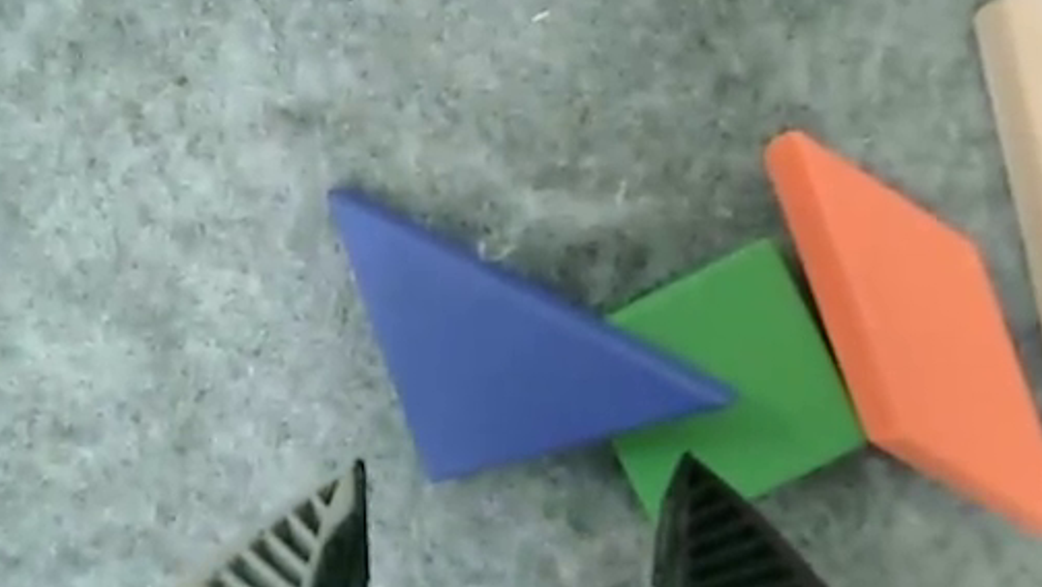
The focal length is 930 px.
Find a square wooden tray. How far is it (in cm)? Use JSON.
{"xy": [1040, 135], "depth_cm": 14.1}
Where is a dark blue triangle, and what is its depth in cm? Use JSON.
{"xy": [486, 354], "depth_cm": 13.9}
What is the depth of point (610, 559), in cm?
15.6
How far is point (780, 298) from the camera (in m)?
0.14
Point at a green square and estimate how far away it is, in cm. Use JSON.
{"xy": [755, 385], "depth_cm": 14.2}
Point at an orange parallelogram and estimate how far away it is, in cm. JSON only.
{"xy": [916, 333], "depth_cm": 13.6}
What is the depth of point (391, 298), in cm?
14.3
